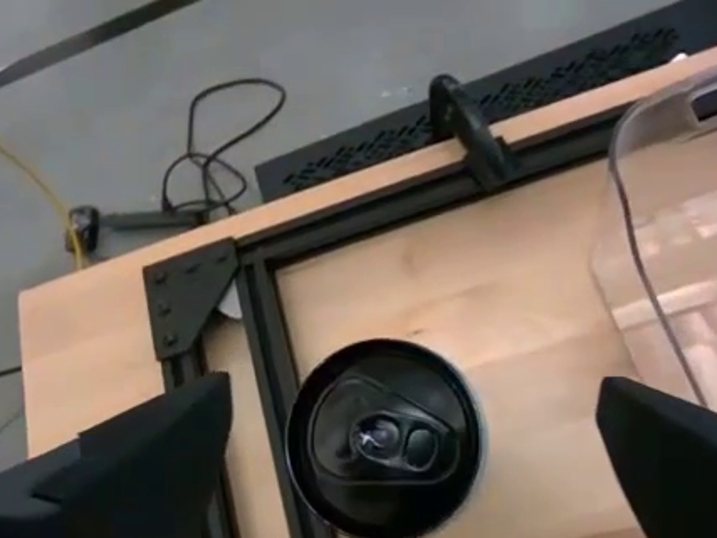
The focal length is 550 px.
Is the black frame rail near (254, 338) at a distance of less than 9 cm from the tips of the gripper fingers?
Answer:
no
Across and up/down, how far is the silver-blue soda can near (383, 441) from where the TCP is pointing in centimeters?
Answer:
Slide 0.6 cm to the left and 3.0 cm down.
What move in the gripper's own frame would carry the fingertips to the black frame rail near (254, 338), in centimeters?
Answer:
Using the gripper's own axes, the move from the fingertips to the black frame rail near (254, 338) is 7.7 cm to the left, 6.9 cm down and 19.3 cm forward.
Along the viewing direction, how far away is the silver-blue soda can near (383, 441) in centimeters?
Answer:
Roughly 15.0 cm.
